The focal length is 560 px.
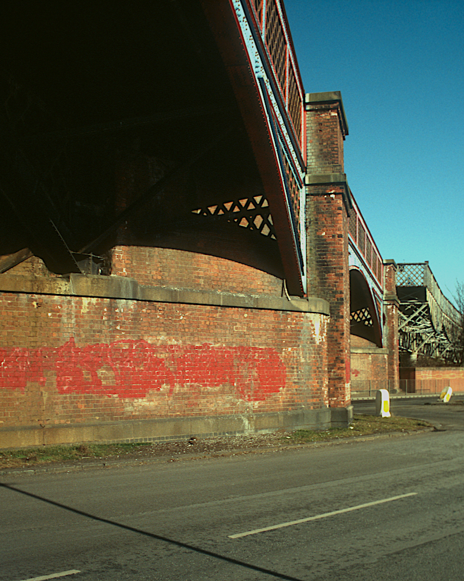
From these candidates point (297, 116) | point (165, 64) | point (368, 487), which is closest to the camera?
point (368, 487)

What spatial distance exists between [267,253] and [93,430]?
6166 millimetres

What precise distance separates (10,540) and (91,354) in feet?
19.2

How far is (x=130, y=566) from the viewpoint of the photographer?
13.9 ft

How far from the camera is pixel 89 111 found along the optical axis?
35.4 feet

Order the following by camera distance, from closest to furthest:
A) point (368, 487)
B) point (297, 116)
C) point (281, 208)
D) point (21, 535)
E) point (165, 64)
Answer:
1. point (21, 535)
2. point (368, 487)
3. point (165, 64)
4. point (281, 208)
5. point (297, 116)

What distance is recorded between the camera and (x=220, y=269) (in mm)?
13156

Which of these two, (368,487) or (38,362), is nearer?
(368,487)

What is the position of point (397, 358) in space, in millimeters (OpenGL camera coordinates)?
(11096, -4567, -37469)

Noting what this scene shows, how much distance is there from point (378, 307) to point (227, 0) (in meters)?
27.2

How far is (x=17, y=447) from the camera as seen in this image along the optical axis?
961cm

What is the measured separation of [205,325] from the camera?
40.3ft

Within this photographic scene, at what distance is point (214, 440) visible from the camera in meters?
11.8

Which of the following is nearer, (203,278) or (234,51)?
(234,51)

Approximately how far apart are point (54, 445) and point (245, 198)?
6.79 m

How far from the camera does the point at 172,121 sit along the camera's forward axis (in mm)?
9977

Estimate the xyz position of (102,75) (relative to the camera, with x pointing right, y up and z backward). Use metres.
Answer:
(-2.24, 3.71, -9.65)

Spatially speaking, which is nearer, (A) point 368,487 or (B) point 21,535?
(B) point 21,535

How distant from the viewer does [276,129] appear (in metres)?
11.0

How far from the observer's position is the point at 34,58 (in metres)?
9.07

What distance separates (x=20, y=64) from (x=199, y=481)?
282 inches

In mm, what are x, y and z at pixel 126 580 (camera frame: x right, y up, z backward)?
(-742, -2041, -3939)

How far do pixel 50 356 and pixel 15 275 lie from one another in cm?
158
